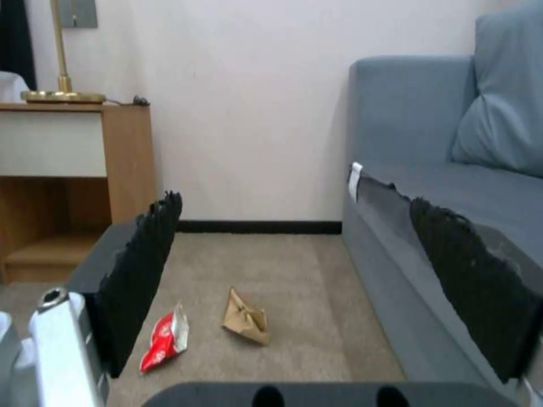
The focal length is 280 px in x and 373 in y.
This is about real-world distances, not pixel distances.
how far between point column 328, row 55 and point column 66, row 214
The estimated distance from point column 66, row 214 to point column 328, row 55 is 123.3 centimetres.

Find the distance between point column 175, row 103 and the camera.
In this image, the depth of point column 175, row 103 is roughly 121.7 centimetres.

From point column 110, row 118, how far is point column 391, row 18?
From point column 110, row 118 to point column 391, row 18 it is 110.2 centimetres.

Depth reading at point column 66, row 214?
The image puts point column 66, row 214 at a depth of 117.7 centimetres.

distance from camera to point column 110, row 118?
The distance from the camera to point column 110, row 118 is 85.5 centimetres.

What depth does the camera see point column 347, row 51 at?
The image puts point column 347, row 51 at a depth of 116.7 centimetres.

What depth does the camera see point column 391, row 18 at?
The camera sees point column 391, row 18 at a depth of 113.8 centimetres.

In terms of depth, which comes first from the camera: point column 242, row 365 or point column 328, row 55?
Comparing how far point column 242, row 365 and point column 328, row 55 are from the camera, the nearer is point column 242, row 365.

